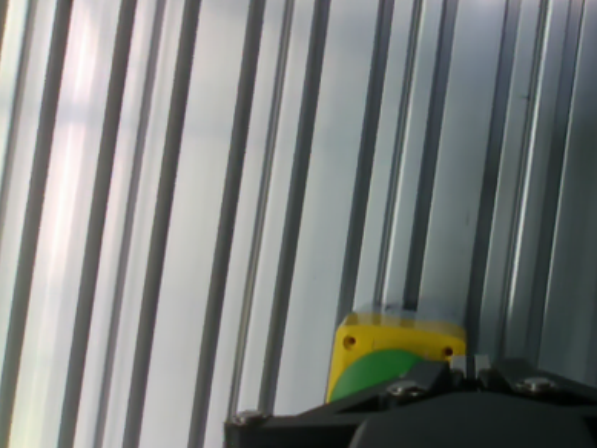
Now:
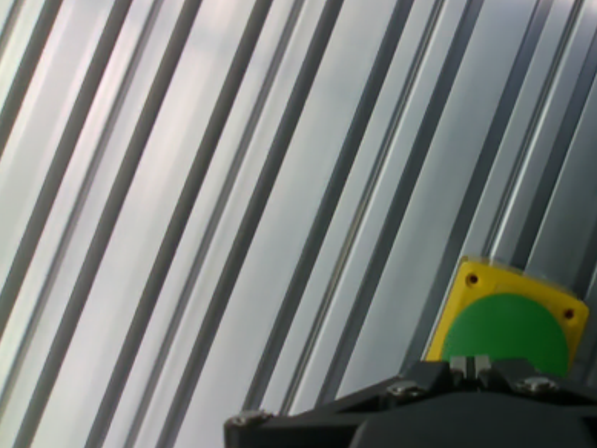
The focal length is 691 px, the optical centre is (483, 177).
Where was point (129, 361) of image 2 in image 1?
out of view
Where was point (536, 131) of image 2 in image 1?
[399, 175]
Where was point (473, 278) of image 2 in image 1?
[351, 340]
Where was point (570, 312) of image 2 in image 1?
[448, 349]
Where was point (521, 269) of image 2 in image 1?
[412, 308]
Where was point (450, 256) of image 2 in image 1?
[343, 311]
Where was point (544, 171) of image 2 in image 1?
[414, 211]
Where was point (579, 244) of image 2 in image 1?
[462, 273]
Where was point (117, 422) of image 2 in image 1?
out of view
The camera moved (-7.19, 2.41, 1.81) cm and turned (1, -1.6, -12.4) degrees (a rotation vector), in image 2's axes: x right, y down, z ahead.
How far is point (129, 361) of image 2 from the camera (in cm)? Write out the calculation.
Same point in image 1: out of view, so can't triangulate
Estimated depth ≈ 41.2 cm
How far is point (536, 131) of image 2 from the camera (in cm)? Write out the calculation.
Same point in image 1: (399, 175)
Lens distortion: small
Without the rotation = (399, 175) rotated by (-1, 1.6, 12.4) degrees = (419, 171)
Shift in x = 419 - 536 = -117 px
Pixels from centre = 419 - 483 = -64 px
Depth = (focal length × move right - pixels from centre × move ahead) / shift = (691 × (-7.19) - (-64) × 1.81) / (-117) = (-4968.29 - (-115.84)) / (-117) = -4852.45 / (-117) = 41.5 cm
